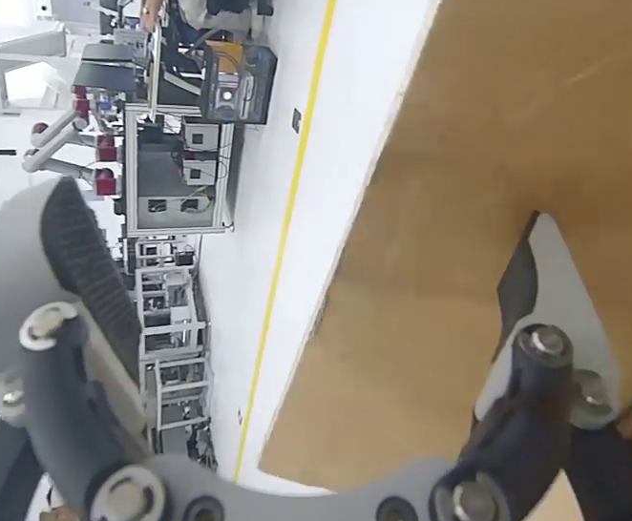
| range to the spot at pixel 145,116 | 334.2 cm. |
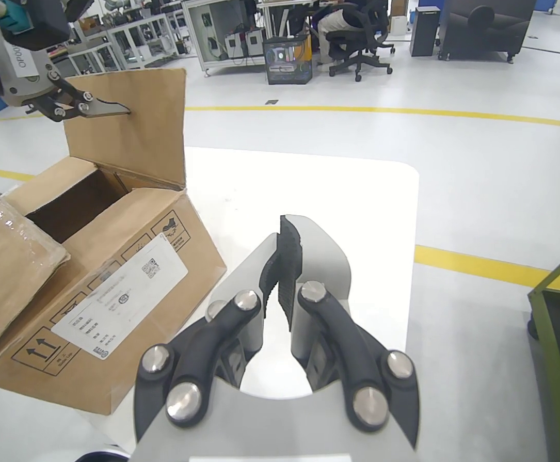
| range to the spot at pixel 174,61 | 447.0 cm. |
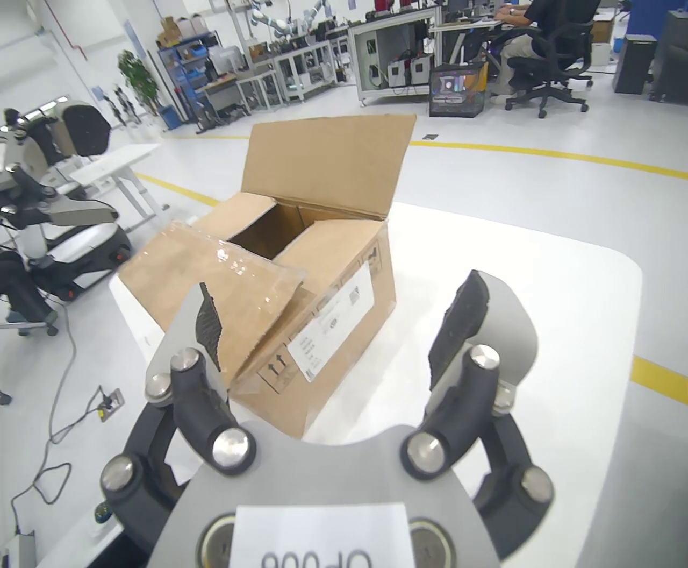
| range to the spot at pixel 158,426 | 7.3 cm. |
